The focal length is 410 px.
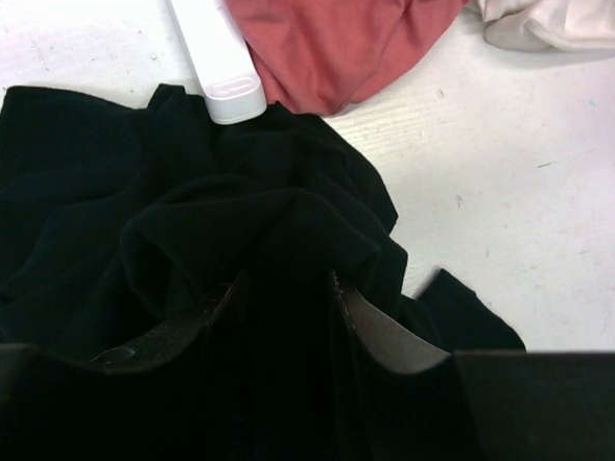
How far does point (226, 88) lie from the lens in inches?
7.94

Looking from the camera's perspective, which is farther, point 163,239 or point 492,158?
point 492,158

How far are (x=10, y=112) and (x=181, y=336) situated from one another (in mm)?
179

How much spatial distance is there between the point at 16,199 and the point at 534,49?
0.29 meters

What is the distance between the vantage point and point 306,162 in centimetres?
19.4

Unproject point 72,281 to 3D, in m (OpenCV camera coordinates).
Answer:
(-0.096, 0.021, 0.164)

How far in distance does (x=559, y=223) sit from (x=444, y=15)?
149mm

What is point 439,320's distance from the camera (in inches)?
9.45

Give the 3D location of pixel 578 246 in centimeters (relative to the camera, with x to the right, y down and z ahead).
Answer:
(17.7, 1.1, 26.4)

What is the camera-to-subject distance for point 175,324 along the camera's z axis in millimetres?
96

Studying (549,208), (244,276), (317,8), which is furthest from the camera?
(549,208)

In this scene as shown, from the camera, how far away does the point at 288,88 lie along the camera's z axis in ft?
0.69

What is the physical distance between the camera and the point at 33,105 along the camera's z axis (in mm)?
195

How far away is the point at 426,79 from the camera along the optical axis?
0.24 meters

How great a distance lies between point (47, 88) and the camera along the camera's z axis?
0.20 m

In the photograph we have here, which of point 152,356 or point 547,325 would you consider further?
point 547,325

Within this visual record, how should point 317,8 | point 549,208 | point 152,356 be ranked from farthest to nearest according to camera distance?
point 549,208 → point 317,8 → point 152,356

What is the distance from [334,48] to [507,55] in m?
0.12

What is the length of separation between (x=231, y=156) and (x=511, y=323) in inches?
7.95

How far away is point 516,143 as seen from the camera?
0.25 meters

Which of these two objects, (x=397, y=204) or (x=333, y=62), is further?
(x=397, y=204)

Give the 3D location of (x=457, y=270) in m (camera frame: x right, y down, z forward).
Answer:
(0.092, 0.025, 0.250)

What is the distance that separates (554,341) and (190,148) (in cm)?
25.4
